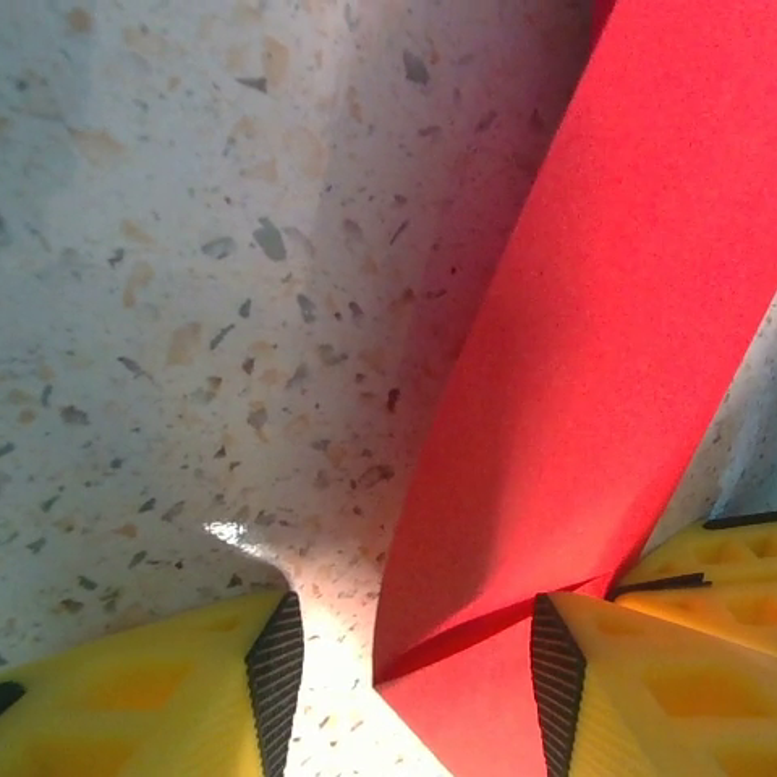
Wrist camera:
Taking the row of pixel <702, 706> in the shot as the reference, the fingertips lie above it.
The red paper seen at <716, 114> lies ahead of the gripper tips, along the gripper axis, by 0.043 meters.
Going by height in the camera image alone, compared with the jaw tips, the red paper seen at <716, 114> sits higher.
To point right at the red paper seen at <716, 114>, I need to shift 0.048 meters right and 0.066 meters up.
